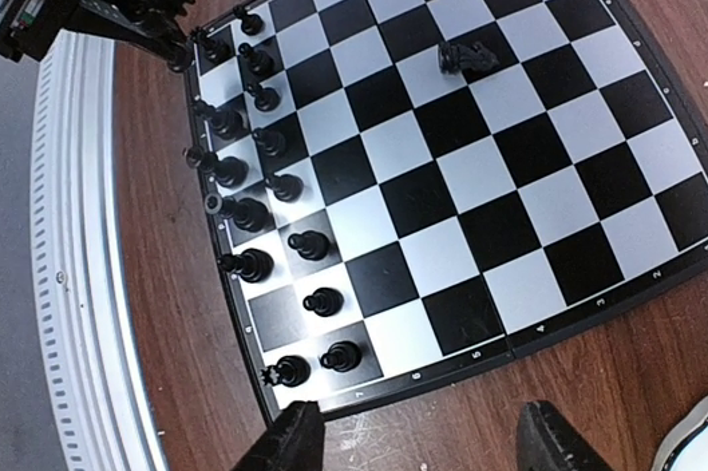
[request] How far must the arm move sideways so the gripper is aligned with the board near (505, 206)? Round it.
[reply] right by 4 centimeters
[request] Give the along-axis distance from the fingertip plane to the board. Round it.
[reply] around 14 centimeters
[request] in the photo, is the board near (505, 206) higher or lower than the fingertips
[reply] higher
